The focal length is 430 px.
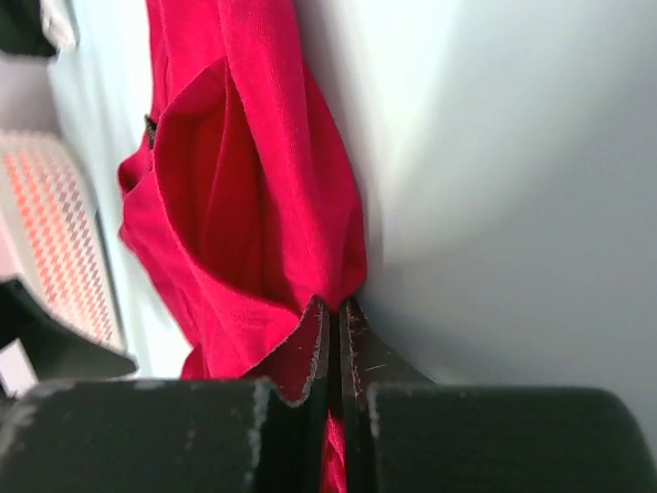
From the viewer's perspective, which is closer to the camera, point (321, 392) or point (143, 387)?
point (143, 387)

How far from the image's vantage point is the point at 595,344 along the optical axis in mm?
89

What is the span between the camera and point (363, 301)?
14.7cm

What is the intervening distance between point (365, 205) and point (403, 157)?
23 millimetres

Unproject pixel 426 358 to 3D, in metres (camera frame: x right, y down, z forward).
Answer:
(0.030, 0.034, 0.129)

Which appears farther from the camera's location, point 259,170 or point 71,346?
point 71,346

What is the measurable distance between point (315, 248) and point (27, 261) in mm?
456

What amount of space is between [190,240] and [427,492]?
0.17 metres

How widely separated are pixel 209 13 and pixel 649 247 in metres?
0.17

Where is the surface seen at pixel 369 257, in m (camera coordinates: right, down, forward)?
(0.013, 0.003, 0.140)

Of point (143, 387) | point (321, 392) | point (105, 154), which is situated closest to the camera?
point (143, 387)

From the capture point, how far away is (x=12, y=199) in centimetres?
44.0

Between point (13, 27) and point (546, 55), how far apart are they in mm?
427

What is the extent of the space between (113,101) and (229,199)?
0.23m

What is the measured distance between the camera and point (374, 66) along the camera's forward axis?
0.12m

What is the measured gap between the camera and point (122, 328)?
1.937 feet

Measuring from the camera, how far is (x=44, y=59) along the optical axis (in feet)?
1.22

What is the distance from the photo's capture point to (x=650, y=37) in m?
0.07

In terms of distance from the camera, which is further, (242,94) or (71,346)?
(71,346)

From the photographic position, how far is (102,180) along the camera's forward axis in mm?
440

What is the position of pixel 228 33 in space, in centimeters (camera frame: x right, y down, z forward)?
(-3.0, -6.5, 13.2)

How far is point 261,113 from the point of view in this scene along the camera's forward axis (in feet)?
0.45

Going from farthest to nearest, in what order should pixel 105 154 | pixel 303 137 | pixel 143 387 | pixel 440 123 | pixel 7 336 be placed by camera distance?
pixel 105 154
pixel 7 336
pixel 303 137
pixel 440 123
pixel 143 387
